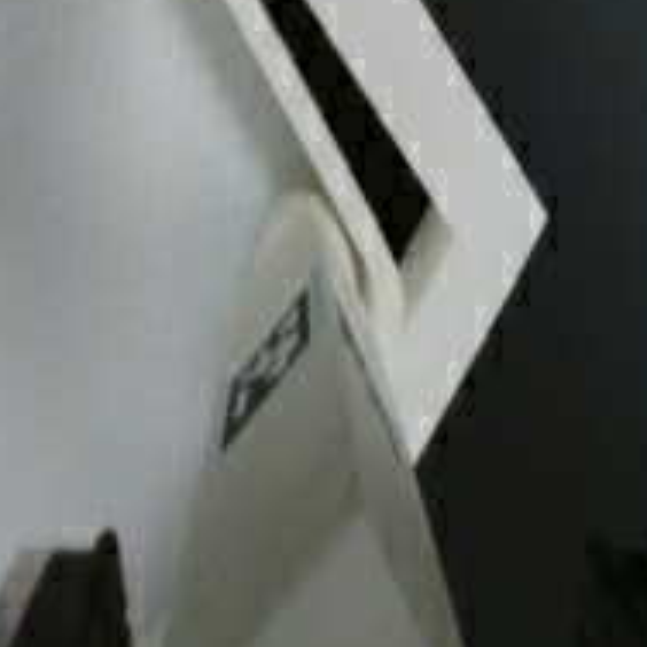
**Question:** What distance separates the spot at (12, 46) from the camera, in cm? Round it. Number only.
**Answer:** 17

**Question:** Quick one: the spot at (394, 483) nearer the lens than the spot at (559, 232)?
**Answer:** Yes

**Question:** which is deeper the spot at (387, 490) or the spot at (166, 280)
**Answer:** spot at (166, 280)

**Question:** Let me know the depth of the spot at (576, 166). (in cm) Round it. Number only.
**Answer:** 19

**Question:** Is distance camera to the spot at (345, 449) smaller than 15cm?
**Answer:** Yes

